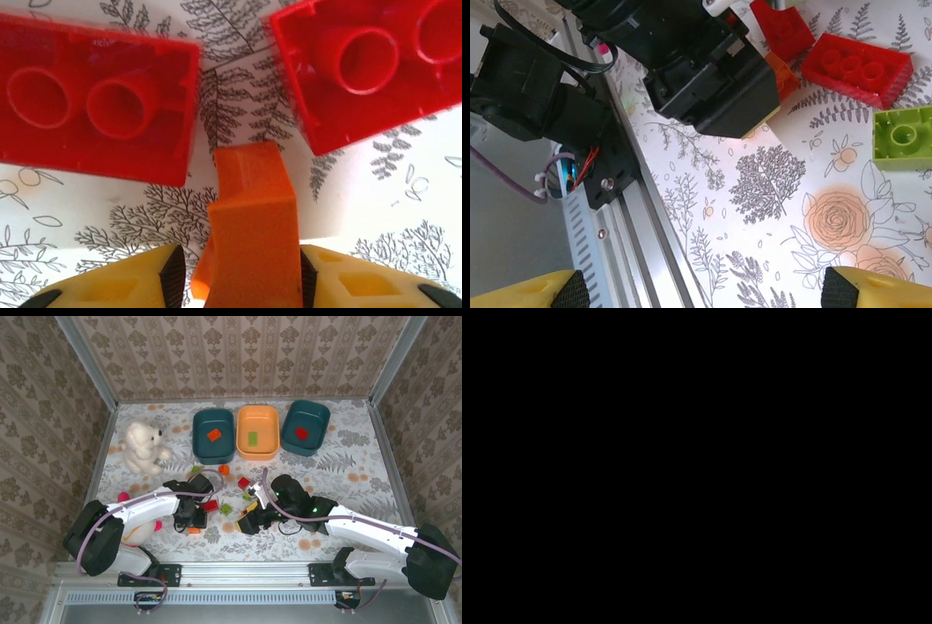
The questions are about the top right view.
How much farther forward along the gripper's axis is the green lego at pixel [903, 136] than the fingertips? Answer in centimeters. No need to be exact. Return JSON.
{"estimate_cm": 11}
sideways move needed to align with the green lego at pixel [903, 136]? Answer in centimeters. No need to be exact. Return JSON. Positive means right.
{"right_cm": 12}
